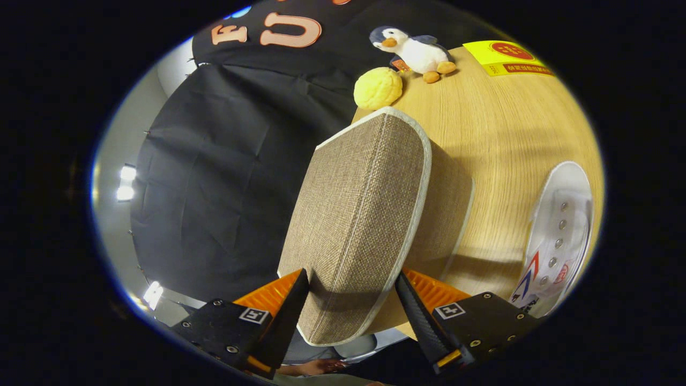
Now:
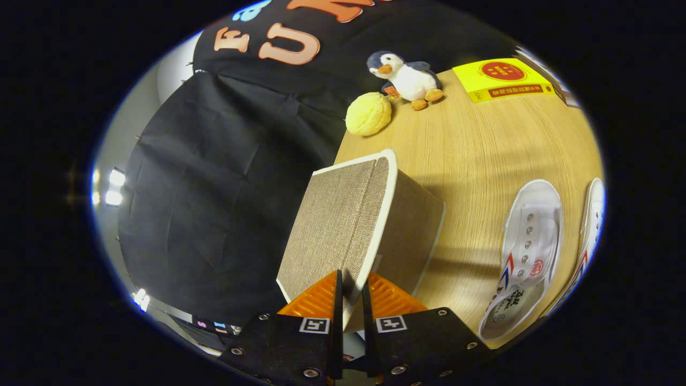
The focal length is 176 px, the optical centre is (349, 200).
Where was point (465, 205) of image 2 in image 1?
[486, 186]
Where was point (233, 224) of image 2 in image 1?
[246, 207]
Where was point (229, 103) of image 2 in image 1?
[237, 88]
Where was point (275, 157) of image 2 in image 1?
[287, 137]
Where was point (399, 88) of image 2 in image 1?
[407, 61]
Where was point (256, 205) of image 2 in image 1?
[269, 187]
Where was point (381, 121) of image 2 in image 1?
[391, 94]
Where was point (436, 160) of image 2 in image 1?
[453, 133]
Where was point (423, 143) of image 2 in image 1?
[438, 115]
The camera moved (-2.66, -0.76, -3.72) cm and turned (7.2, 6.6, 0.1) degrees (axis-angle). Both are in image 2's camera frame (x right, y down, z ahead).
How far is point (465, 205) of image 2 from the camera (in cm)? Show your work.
Same point in image 1: (486, 186)
Lens distortion: too large to triangulate
Estimated depth ≈ 24.4 cm
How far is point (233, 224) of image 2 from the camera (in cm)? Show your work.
Same point in image 1: (246, 207)
Lens distortion: too large to triangulate
Estimated depth ≈ 79.4 cm
